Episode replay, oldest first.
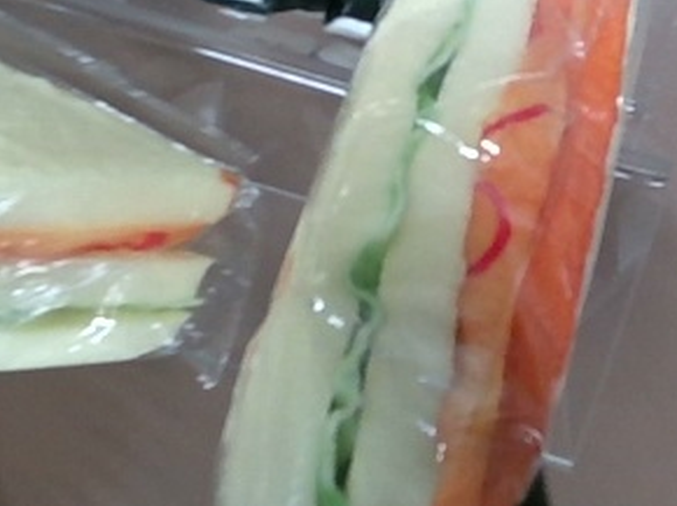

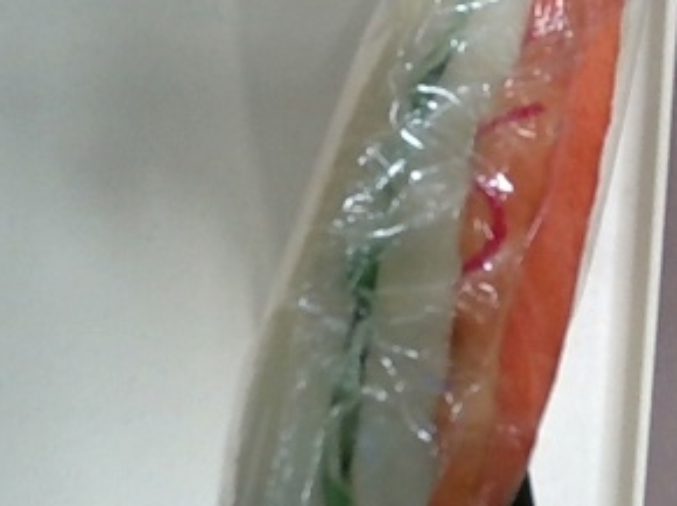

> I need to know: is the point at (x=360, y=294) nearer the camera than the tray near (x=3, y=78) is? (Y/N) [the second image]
Y
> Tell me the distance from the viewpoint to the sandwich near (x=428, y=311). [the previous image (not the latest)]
12.5 cm
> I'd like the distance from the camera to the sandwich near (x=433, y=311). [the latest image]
12.1 cm
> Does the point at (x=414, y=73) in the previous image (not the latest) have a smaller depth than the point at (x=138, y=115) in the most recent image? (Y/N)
Y
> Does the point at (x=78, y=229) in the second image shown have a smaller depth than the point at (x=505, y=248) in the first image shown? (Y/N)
N
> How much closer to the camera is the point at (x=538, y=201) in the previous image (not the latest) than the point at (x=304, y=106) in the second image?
11.2 cm
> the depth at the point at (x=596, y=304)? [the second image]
24.9 cm
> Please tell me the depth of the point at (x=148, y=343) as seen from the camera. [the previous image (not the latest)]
21.9 cm
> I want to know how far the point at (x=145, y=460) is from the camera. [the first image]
41.3 cm
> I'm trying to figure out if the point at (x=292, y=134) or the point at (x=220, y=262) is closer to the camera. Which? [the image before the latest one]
The point at (x=220, y=262)
